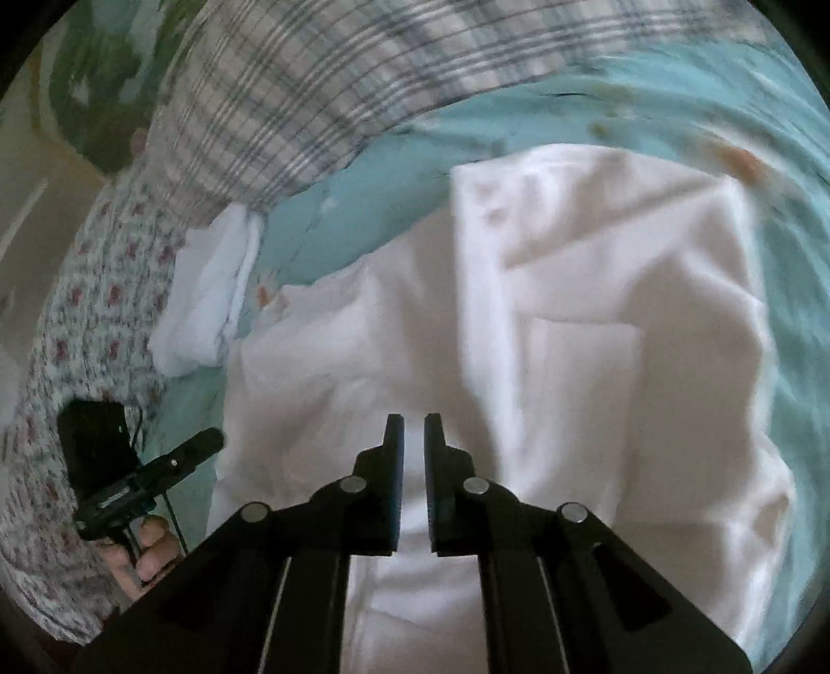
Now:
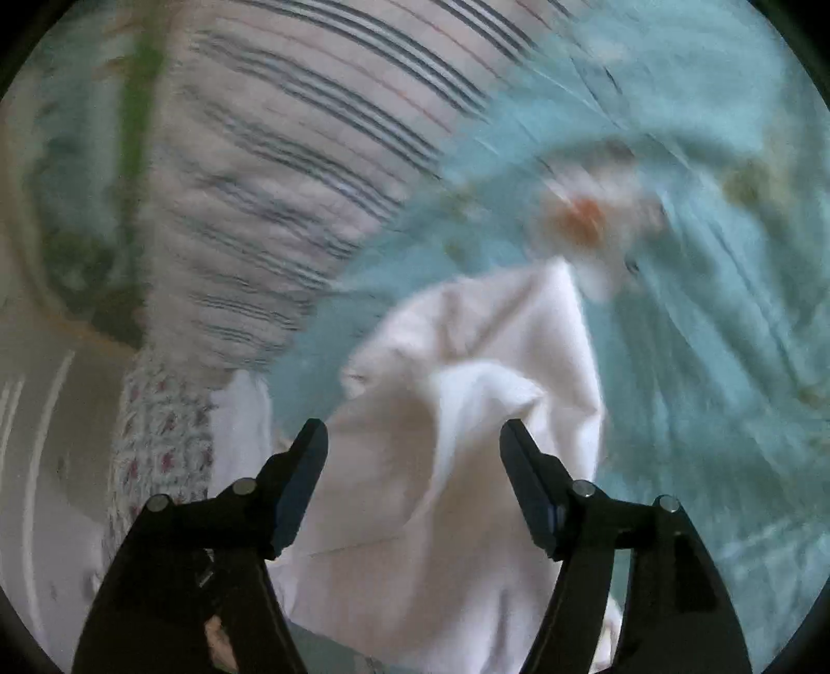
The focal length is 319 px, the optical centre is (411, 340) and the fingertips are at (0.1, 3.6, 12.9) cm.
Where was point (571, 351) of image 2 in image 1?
[740, 243]
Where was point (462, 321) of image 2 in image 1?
[627, 183]
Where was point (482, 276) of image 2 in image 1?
[647, 157]
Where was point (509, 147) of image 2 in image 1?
[677, 85]
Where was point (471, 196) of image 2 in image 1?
[629, 98]
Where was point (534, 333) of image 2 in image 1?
[708, 216]
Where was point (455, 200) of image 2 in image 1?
[610, 95]
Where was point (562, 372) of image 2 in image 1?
[733, 256]
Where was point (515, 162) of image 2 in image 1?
[682, 97]
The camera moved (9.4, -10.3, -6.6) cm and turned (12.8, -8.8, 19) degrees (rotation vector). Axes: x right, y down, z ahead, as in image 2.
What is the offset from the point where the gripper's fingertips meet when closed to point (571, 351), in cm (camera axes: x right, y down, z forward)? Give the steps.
Same point in image 1: (740, 243)
Lens distortion: too large to triangulate
Depth ~ 16.3 cm
Right of the camera ~ 9.0 cm
Down from the camera ~ 0.6 cm
Offset = (right, down, depth) - fingertips = (9.0, 0.6, 16.3) - (0.1, 3.6, 12.9) = (8.9, -3.0, 3.4) cm
Between the fingers? no
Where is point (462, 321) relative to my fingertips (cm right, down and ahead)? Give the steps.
Same point in image 1: (627, 183)
Lens distortion: too large to triangulate
Depth ~ 23.3 cm
Right of the camera = (x - centre x) * depth / focal length = (462 - 411) * 23.3 / 319 = 3.7 cm
Down from the camera = (y - centre y) * depth / focal length = (321 - 340) * 23.3 / 319 = -1.4 cm
Offset = (right, down, depth) - fingertips = (3.7, -1.4, 23.3) - (0.1, 3.6, 12.9) = (3.6, -5.0, 10.4) cm
Between the fingers? no
